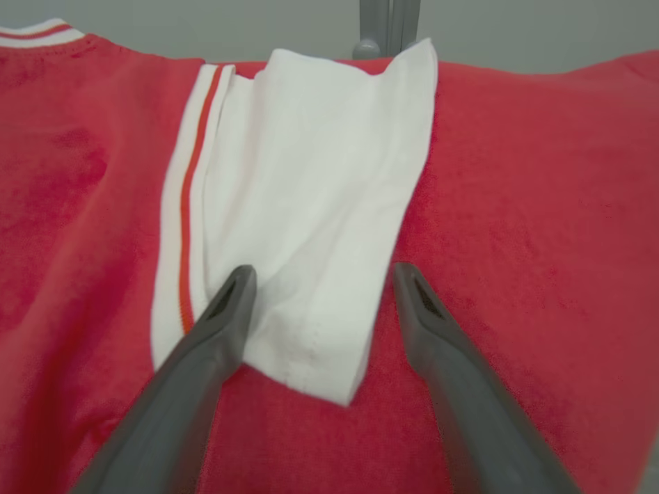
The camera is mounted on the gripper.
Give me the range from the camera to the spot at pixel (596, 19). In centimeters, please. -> 37.8 centimeters
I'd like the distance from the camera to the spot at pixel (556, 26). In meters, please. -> 0.394 meters
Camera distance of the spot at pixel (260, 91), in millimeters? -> 155 millimeters
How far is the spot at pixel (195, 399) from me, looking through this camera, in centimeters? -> 6.6 centimeters
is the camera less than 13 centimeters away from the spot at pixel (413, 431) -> yes
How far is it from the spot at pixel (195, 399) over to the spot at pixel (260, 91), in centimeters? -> 13.5 centimeters
